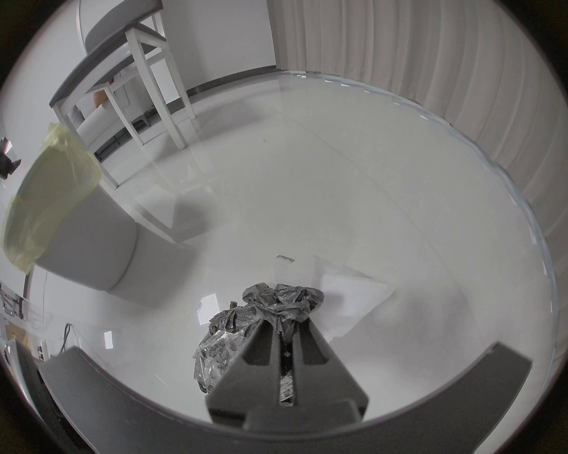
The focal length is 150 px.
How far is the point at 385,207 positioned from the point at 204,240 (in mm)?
295

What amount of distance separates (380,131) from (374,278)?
42.4 cm

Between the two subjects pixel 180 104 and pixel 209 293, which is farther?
pixel 180 104

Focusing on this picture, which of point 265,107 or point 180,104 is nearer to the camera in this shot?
point 265,107

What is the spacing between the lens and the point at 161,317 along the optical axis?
0.164 metres

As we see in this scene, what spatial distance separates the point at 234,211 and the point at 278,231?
8.5 centimetres

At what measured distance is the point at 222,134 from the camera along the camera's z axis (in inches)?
16.58

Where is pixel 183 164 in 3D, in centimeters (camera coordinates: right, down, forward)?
(-27.7, -17.3, 36.1)

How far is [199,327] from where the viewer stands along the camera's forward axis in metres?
0.158

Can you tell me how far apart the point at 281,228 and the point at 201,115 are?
81.1 cm

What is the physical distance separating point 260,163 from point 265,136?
123 millimetres

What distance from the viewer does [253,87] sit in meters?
0.849

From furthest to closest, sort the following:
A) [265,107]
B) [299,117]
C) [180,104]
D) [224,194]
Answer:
[180,104] → [265,107] → [299,117] → [224,194]

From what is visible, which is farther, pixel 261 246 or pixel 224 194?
pixel 224 194

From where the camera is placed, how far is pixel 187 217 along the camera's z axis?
253 mm

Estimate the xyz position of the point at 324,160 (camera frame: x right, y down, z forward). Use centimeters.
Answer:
(8.3, -13.6, 29.4)

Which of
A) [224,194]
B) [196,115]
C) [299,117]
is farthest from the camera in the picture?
[196,115]

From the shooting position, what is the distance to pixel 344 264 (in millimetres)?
184

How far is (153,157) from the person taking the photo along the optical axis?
445mm

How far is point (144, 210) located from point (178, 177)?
0.116 metres

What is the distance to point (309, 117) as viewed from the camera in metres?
0.423

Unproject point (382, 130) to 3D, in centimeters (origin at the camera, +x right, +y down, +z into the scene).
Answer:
(28.8, -28.0, 35.6)

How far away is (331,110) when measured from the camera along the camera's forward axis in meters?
0.454
